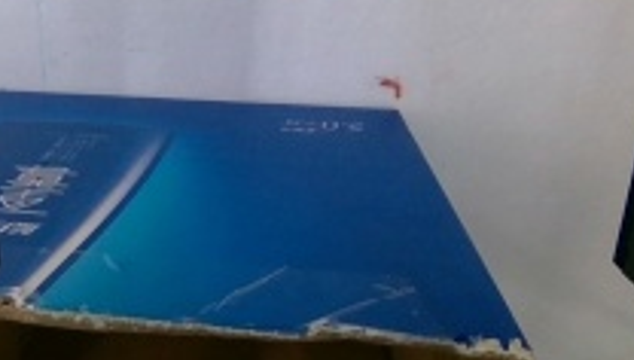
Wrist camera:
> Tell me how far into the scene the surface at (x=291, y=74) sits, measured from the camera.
0.281 meters
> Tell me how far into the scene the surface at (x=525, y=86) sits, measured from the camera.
0.290 meters
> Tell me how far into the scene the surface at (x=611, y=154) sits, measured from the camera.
0.304 meters
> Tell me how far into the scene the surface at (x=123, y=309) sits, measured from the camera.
0.135 meters
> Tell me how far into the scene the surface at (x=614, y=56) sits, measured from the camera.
0.288 meters
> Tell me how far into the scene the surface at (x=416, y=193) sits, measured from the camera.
0.206 meters
